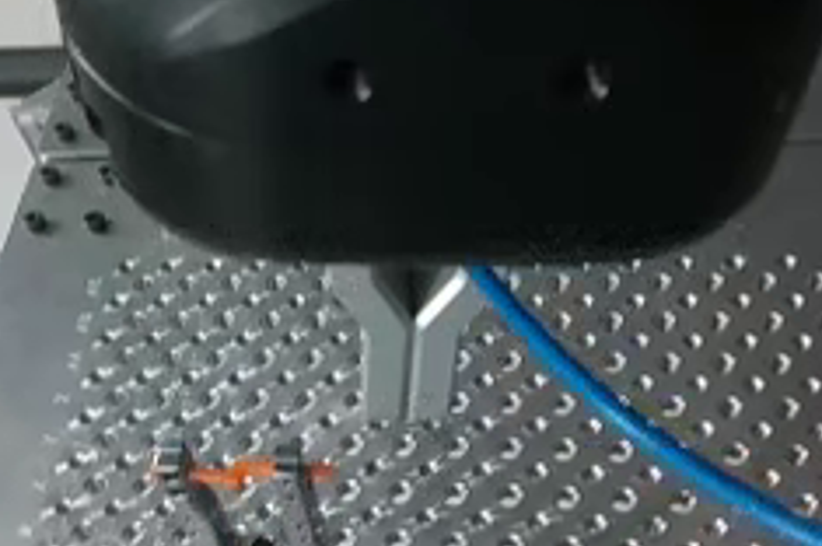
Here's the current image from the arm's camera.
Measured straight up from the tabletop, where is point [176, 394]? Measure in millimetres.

roughly 0 mm

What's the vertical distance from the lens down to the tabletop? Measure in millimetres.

roughly 354 mm

